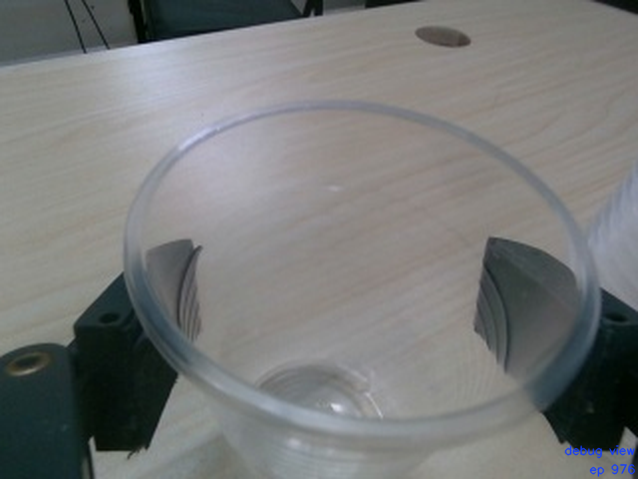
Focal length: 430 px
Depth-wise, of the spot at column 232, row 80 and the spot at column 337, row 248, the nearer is the spot at column 337, row 248.
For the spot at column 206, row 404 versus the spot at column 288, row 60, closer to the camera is the spot at column 206, row 404.
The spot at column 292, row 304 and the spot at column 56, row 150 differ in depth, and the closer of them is the spot at column 292, row 304.
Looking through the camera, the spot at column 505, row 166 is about 97 millimeters away.
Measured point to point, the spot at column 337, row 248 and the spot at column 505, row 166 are 58 millimeters apart.
